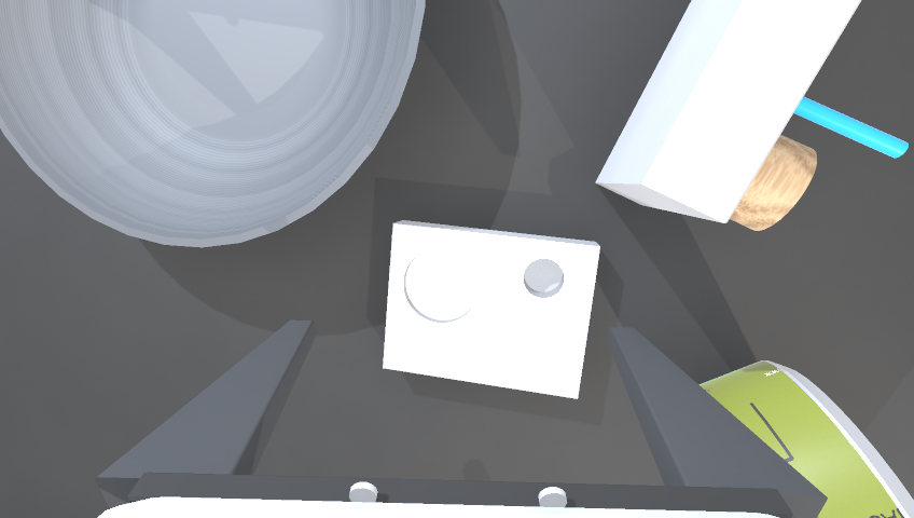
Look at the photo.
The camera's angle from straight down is 13°.
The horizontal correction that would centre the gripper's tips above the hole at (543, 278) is 0.027 metres.
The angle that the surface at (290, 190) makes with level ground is 47°.
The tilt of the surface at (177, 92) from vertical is 88°.
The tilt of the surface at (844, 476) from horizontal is 44°.
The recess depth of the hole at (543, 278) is 0.010 metres.
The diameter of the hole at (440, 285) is 0.030 metres.
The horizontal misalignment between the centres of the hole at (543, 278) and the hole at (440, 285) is 0.040 metres.
